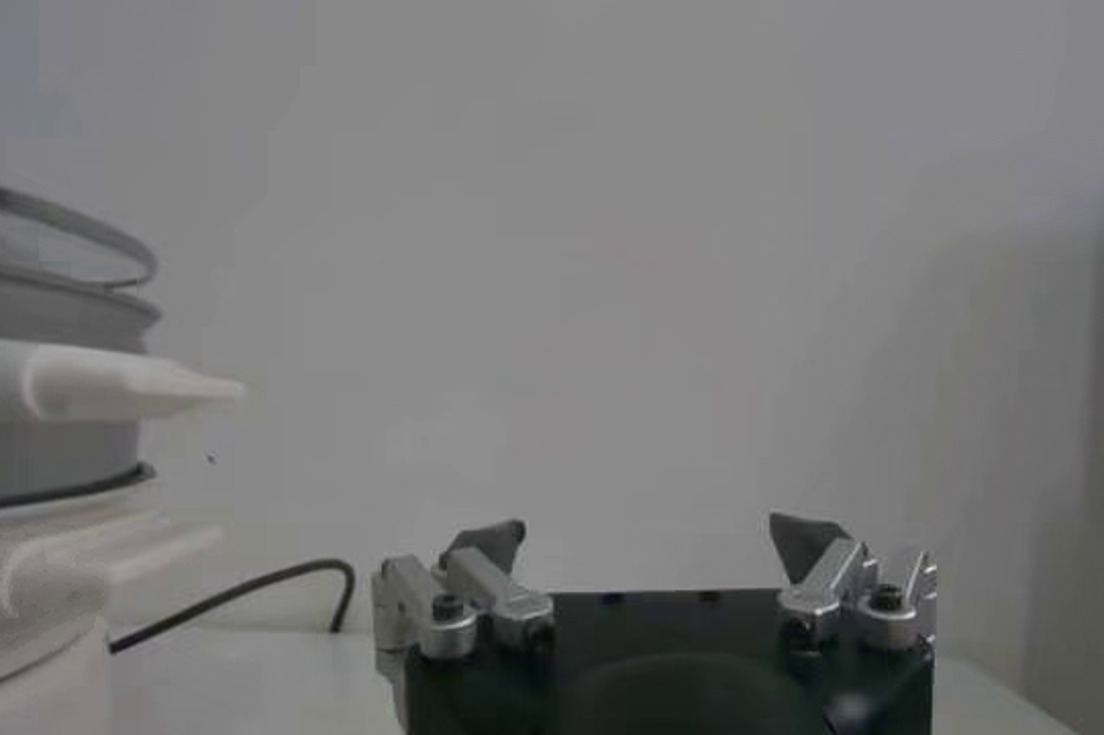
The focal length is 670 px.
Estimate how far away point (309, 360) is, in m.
0.528
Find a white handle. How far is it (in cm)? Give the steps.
Location: (39, 382)
Edges: (107, 419), (109, 352)
Size in the image = sqrt((109 - 107)^2 + (419 - 352)^2) = 67 px
Real size: about 2.1 cm
Distance from the camera = focal length * real size / size in the image = 670 * 2.1 / 67 = 21.0 cm
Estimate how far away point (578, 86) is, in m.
0.559
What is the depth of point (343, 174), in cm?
53.4
